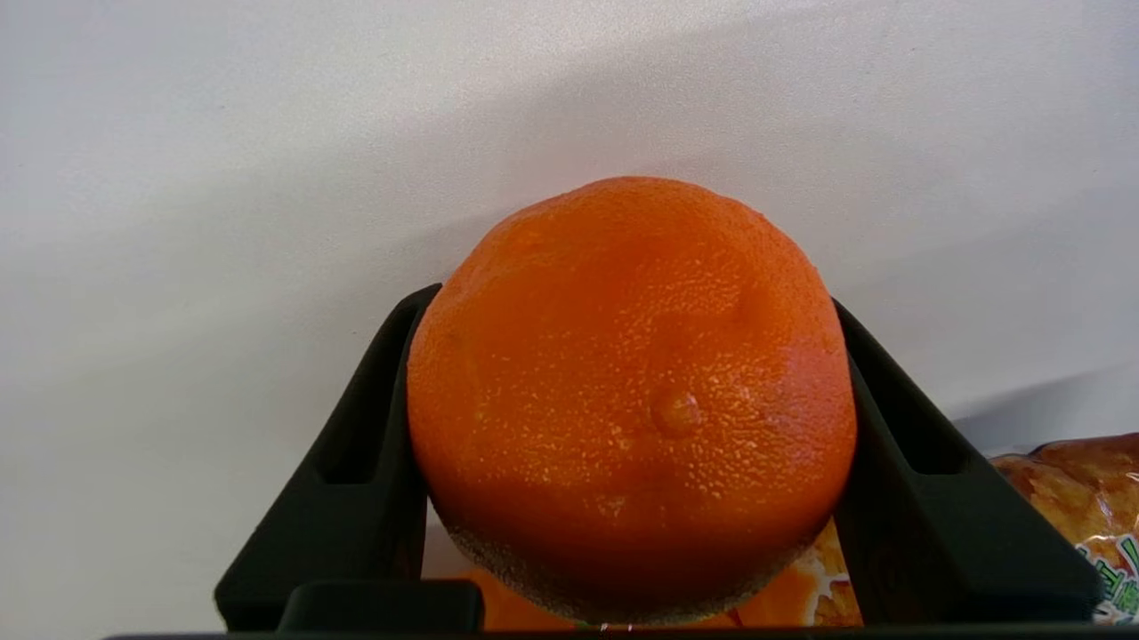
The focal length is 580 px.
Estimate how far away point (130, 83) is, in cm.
13.0
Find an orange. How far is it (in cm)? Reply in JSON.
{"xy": [630, 401], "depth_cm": 6.9}
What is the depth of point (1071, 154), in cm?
13.3
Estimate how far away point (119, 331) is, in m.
0.150
